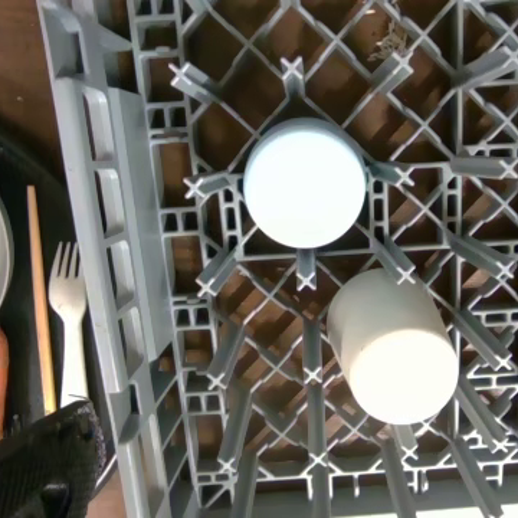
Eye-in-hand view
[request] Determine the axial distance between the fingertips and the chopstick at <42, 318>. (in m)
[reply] around 0.213 metres
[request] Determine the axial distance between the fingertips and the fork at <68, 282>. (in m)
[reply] around 0.214 metres
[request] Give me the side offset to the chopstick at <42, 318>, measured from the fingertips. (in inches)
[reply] 8.0 inches to the left
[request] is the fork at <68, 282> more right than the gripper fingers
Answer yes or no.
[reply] no
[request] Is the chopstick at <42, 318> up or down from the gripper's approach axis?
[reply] down
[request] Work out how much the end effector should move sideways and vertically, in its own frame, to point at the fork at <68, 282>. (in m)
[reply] 0.177 metres to the left; 0.078 metres down
